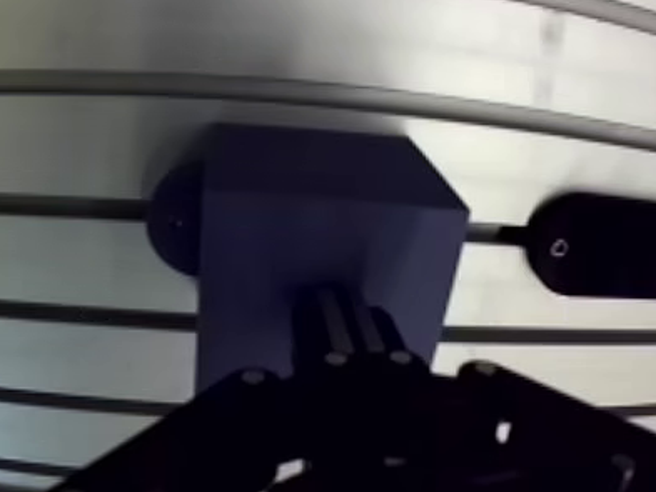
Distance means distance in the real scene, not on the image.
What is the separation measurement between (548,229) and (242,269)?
0.141m

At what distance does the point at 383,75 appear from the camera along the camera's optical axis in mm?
227

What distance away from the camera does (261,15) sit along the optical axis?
0.697 feet

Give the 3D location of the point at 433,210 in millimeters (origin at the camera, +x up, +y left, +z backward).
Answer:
(10, -30, -178)

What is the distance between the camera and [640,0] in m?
0.225

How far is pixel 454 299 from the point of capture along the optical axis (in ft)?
0.903

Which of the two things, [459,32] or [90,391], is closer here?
[459,32]

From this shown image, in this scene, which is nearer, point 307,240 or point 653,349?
point 307,240

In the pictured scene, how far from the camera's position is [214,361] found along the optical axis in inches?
7.43

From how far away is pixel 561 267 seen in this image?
0.862 feet

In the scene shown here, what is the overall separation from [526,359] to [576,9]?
0.161 meters

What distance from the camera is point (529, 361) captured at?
29.7 cm

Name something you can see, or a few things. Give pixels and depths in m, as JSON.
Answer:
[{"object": "black oval holder", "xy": [616, 246], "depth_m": 0.259}, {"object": "blue block", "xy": [314, 242], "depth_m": 0.177}]

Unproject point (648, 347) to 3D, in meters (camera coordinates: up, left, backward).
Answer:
(-0.052, -0.172, -0.307)

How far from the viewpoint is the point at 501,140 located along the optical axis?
0.805 feet

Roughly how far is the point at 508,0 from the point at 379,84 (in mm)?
60

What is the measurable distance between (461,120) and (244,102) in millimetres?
83

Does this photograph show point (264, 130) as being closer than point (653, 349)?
Yes
